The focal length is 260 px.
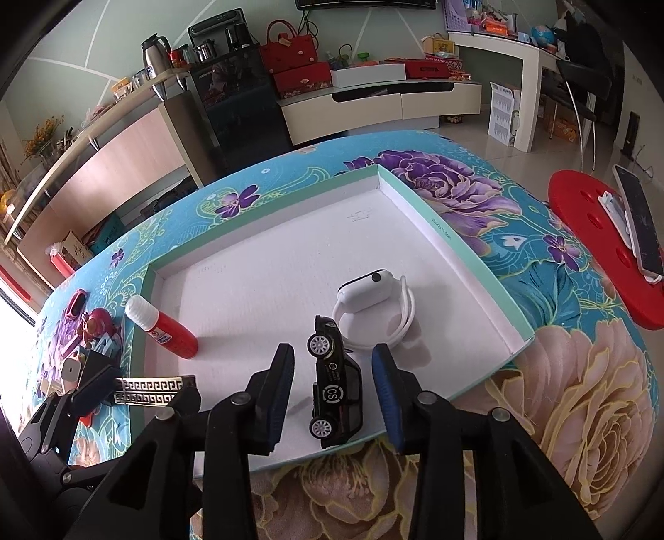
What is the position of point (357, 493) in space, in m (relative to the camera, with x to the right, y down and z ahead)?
(0.016, 0.125, 0.115)

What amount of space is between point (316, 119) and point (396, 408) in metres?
1.352

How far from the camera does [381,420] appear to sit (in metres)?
0.141

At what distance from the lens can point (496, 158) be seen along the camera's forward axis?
1.072 m

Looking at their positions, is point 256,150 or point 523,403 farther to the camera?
point 256,150

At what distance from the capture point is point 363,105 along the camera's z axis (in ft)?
3.556

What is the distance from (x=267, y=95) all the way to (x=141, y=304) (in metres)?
1.180

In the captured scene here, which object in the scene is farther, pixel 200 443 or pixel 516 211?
pixel 516 211

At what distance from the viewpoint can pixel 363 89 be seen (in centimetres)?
103.3

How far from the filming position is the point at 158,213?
368 millimetres

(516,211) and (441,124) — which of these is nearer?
(516,211)

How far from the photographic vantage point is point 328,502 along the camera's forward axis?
11.4 cm

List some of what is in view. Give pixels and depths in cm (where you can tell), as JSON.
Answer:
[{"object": "black toy car", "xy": [335, 384], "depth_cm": 12.2}, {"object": "white smartwatch", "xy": [366, 291], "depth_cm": 16.2}, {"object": "phone", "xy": [635, 232]}, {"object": "gold patterned bar", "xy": [151, 388], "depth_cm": 12.8}, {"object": "red glue bottle", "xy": [164, 328], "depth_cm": 16.1}]

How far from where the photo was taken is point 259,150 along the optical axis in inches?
43.76

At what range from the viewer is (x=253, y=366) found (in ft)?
0.591

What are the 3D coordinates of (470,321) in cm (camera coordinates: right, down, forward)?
(10.2, 2.6, 16.5)

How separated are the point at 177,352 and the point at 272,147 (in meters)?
1.211

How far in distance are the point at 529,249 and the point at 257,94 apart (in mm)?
1212
